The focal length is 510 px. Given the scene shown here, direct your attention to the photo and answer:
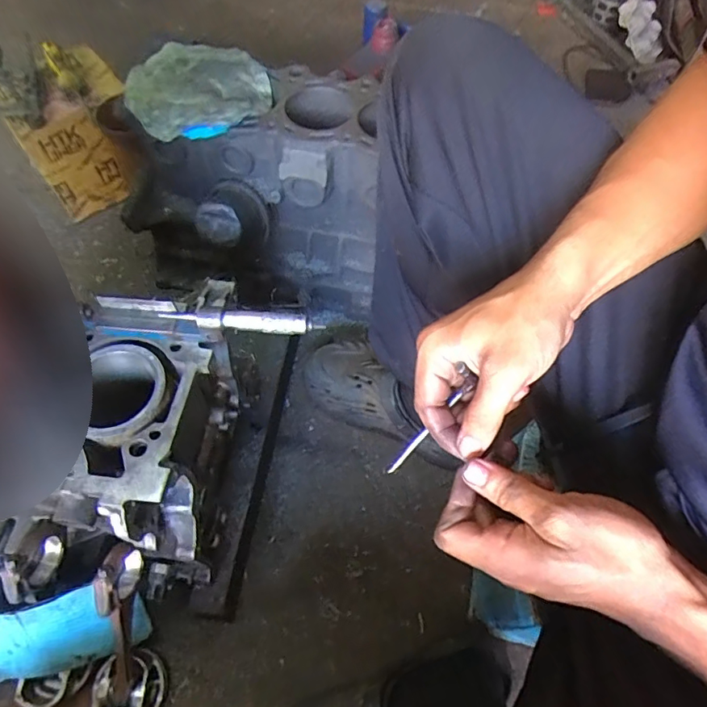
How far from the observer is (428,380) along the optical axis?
0.324 metres

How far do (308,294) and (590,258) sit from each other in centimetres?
51.4

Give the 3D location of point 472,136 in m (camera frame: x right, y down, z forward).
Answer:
(0.085, -0.156, 0.363)

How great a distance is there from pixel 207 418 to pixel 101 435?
0.382 feet

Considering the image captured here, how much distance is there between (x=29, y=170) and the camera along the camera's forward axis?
3.127 feet

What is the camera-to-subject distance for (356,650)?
1.870 ft

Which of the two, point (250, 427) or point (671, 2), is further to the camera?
point (671, 2)

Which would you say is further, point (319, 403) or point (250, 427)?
point (319, 403)

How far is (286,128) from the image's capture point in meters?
0.619

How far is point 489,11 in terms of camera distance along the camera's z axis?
1.255 meters

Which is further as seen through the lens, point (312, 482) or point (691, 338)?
point (312, 482)

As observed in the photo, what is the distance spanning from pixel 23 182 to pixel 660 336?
1066 millimetres

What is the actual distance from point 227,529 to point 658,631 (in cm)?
44.0

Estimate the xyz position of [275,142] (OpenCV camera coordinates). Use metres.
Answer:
(-0.095, -0.259, 0.620)

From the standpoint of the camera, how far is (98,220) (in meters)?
0.908

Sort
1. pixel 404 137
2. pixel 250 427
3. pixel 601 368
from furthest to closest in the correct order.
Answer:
1. pixel 250 427
2. pixel 404 137
3. pixel 601 368

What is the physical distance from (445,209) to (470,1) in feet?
3.729

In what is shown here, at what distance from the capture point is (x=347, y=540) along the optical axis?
632 mm

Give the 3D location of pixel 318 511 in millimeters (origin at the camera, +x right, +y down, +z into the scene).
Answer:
(-45, 204, 653)

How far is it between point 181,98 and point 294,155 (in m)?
0.158

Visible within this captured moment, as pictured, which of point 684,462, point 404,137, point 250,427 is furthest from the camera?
point 250,427

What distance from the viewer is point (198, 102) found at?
0.628m

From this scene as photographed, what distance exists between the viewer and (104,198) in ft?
2.972
